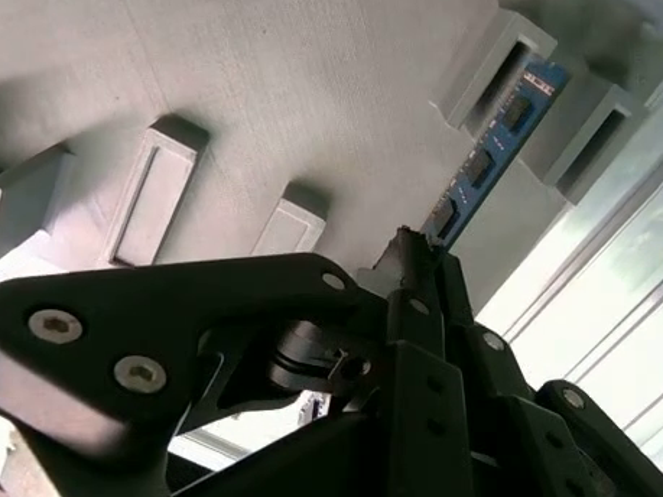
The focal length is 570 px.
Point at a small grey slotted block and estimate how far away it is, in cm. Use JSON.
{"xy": [488, 45], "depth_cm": 16.3}
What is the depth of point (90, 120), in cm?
19.0
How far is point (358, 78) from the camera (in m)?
0.184
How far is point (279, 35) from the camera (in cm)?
17.7
